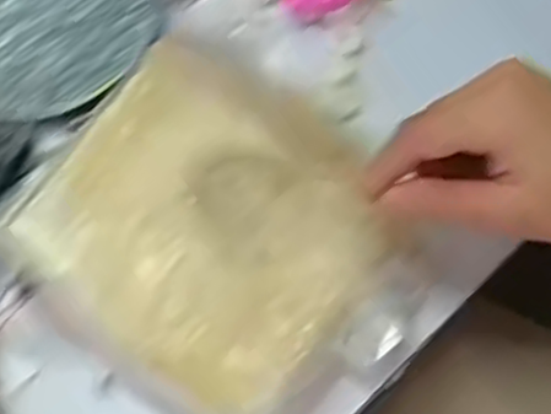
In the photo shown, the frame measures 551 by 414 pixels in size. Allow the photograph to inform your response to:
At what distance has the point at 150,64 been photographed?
515 mm

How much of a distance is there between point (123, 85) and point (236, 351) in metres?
0.170

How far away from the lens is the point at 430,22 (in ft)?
1.780

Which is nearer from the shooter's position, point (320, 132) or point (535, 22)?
point (320, 132)

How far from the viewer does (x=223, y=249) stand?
1.507 ft

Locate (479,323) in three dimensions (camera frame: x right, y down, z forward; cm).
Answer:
(13.2, 7.5, 57.1)

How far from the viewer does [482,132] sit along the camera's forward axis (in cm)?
38.3

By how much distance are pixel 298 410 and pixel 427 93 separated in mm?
215

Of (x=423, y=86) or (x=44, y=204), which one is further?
(x=423, y=86)

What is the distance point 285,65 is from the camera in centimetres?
52.4

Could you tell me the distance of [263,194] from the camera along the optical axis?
0.470 meters

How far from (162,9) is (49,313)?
0.191 metres

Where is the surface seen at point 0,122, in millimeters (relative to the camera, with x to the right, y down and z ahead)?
(-154, -47, 510)

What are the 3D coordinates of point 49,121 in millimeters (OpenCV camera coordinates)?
(-129, -49, 516)

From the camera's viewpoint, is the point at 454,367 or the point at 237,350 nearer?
the point at 237,350

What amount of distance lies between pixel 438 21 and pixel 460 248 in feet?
0.502

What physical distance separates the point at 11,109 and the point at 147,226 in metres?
0.119

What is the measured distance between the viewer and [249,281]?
1.487 feet

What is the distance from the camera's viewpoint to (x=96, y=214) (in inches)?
18.42

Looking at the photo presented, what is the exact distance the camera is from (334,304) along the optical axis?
44.6cm

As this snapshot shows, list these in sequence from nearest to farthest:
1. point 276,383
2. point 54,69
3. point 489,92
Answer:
point 489,92 < point 276,383 < point 54,69

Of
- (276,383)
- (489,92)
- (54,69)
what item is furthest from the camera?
(54,69)

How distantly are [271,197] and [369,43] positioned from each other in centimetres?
13.7
